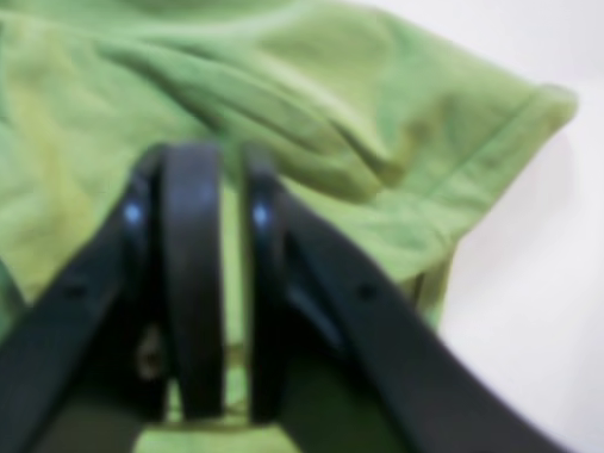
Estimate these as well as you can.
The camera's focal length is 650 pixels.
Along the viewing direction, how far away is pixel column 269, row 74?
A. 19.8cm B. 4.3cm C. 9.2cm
A
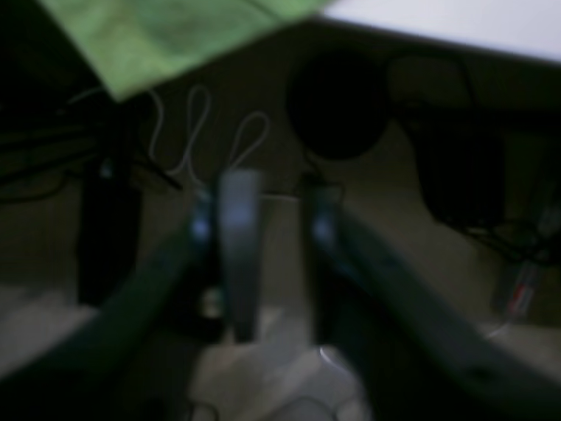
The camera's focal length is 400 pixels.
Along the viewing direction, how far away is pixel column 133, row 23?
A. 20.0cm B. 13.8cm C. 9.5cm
B
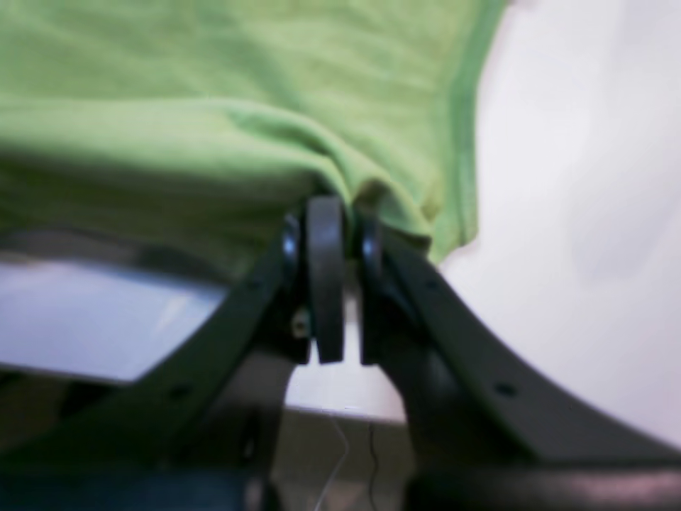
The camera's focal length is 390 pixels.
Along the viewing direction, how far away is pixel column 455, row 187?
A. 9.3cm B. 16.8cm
B
